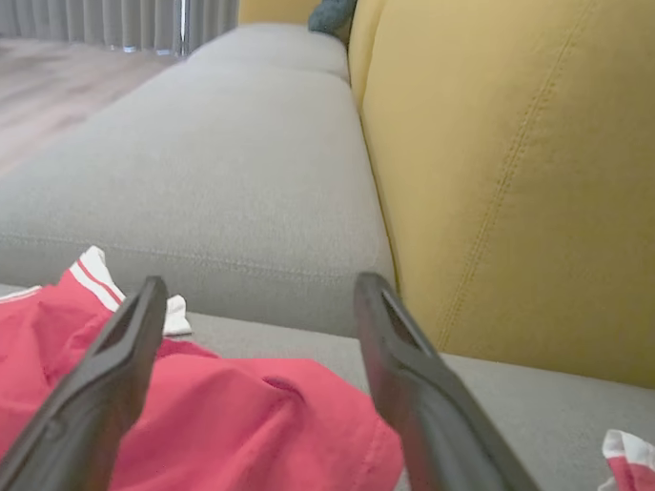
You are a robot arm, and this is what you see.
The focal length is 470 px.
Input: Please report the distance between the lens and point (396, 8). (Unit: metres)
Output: The depth is 1.107m.
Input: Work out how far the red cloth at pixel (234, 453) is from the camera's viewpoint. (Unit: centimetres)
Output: Around 21.9cm.
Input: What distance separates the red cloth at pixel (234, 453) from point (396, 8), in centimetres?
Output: About 111.2cm apart.
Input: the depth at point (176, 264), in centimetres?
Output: Roughly 50.4cm.
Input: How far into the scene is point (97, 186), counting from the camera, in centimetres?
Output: Roughly 56.2cm from the viewpoint.
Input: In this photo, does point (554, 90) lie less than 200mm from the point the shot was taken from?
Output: no
